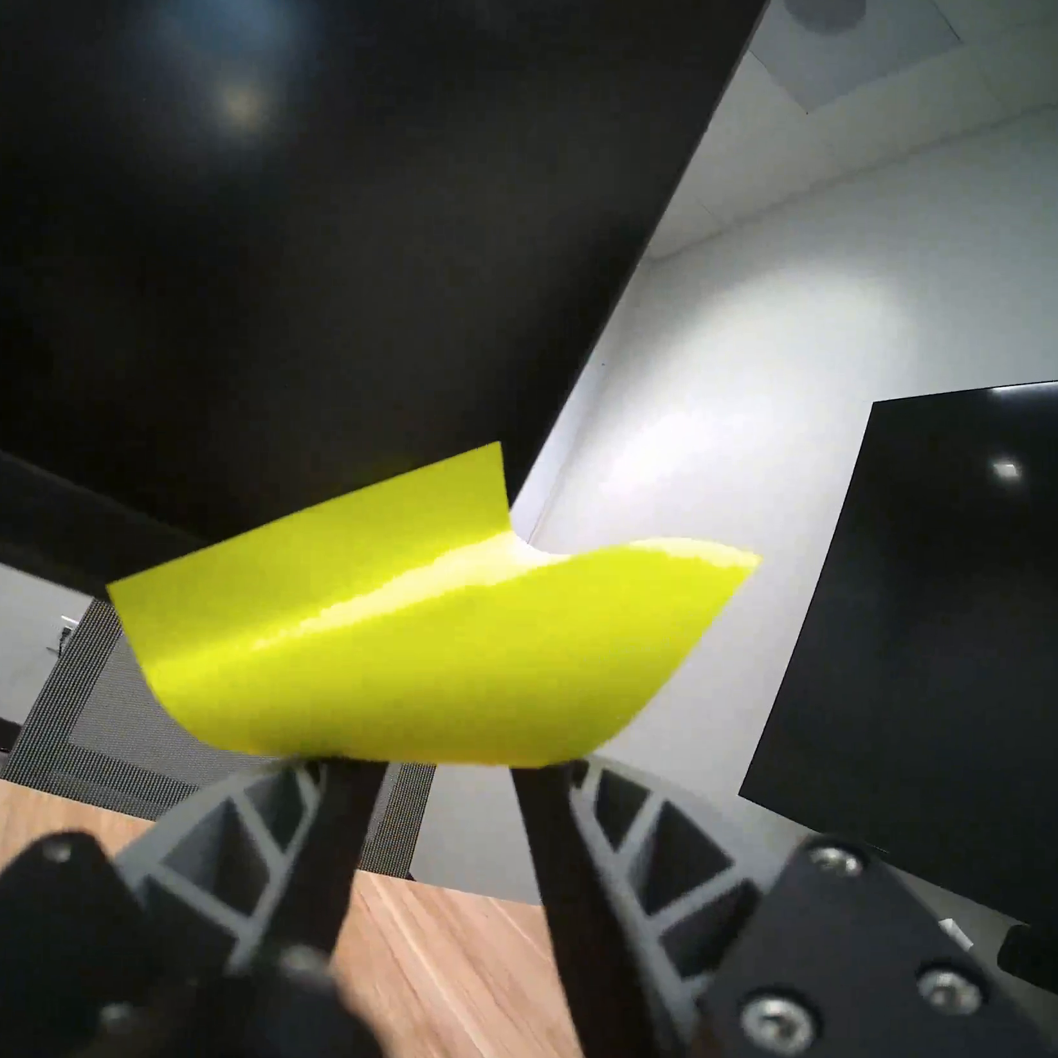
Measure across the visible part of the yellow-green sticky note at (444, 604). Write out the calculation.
True size ≈ 5.4 cm
Opposite edges: (398, 475), (501, 765)
Size in pixels = √((501 - 398)² + (765 - 475)²) = 308 px
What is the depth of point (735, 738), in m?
1.463
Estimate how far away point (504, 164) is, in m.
0.105
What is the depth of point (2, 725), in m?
2.001
